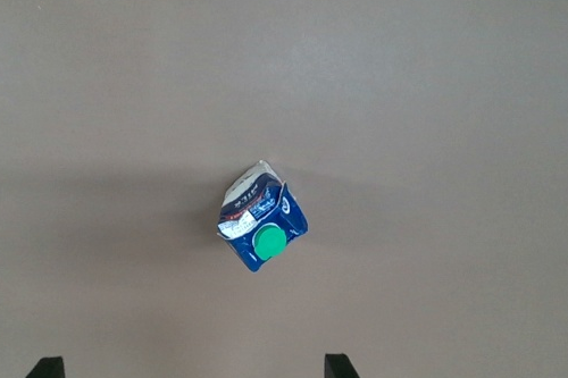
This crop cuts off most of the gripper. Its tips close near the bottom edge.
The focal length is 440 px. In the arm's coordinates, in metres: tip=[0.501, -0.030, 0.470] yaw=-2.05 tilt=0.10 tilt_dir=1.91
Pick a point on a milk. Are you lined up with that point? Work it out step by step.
Milk: at (260, 229)
Where the gripper would land: (234, 190)
Error right in the picture ≈ 0.030 m
Error up in the picture ≈ -0.021 m
Picture right, in the arm's axes = (cos(yaw), sin(yaw)) = (cos(-2.05), sin(-2.05)) = (-0.461, -0.887)
Picture up, in the arm's axes = (-sin(yaw), cos(yaw)) = (0.887, -0.461)
Move = error right × picture right + error up × picture up = 0.030 × (-0.461, -0.887) + (-0.021) × (0.887, -0.461) = (-0.032, -0.017) m
Goal = tip + move = (0.501, -0.030) + (-0.032, -0.017) = (0.469, -0.047) m
Distance to move = √((-0.032)² + (-0.017)²) = 0.036 m
Lined up (within 0.02 m)? 0.036 ≥ 0.02, so no
